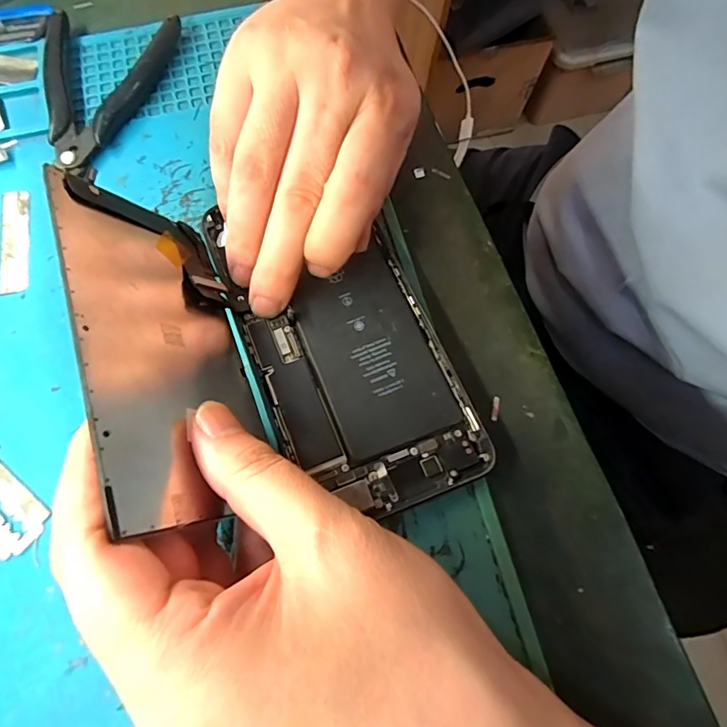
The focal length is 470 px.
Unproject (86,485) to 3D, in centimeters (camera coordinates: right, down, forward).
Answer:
(-7.2, 3.1, 11.7)

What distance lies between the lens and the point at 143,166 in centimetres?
22.8

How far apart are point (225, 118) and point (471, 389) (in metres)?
0.149

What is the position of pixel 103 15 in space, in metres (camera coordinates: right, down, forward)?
(-0.158, -0.212, 0.265)

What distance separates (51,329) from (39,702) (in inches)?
5.54

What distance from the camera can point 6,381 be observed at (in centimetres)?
18.9

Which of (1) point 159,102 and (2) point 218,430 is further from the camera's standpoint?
(1) point 159,102

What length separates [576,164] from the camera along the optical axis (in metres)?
0.363

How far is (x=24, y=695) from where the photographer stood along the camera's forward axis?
0.157 meters

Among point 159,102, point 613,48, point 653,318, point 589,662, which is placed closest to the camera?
point 589,662

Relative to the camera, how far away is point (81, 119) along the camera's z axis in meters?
0.234

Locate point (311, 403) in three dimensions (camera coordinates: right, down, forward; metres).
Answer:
(-0.022, 0.016, 0.192)

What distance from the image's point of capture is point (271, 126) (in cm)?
16.7

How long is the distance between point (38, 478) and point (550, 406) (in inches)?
8.23

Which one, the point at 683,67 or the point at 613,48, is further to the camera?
the point at 613,48

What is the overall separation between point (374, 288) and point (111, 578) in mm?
148

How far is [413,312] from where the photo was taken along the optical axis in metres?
0.208

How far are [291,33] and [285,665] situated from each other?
19.6 cm

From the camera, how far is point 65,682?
0.159 meters

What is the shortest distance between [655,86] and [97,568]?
349 mm

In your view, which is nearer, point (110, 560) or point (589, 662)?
point (110, 560)

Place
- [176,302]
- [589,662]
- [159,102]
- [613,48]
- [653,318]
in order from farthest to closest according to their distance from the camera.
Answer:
[613,48] → [653,318] → [159,102] → [176,302] → [589,662]

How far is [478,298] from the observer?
21.8 cm
